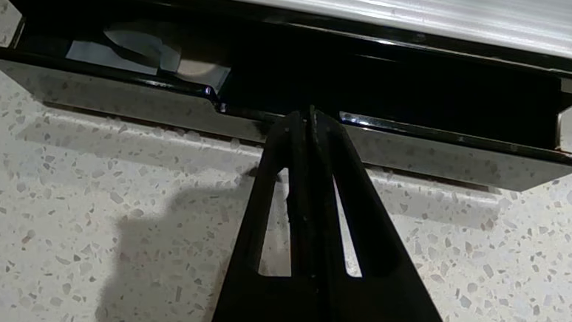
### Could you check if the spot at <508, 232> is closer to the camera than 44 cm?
Yes

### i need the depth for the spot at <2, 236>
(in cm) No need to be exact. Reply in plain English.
Estimated at 20 cm.

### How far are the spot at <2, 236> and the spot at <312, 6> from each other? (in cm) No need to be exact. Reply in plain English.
roughly 16 cm

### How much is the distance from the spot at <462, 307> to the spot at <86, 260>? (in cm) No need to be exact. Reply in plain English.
About 16 cm.

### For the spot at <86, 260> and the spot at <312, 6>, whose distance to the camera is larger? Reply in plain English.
I'd go with the spot at <86, 260>.

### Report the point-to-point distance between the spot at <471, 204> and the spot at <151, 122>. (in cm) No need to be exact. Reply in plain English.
Approximately 15 cm.

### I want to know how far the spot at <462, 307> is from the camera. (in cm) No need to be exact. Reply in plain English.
Close to 20 cm.

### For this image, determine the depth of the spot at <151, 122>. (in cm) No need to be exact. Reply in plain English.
22 cm from the camera.

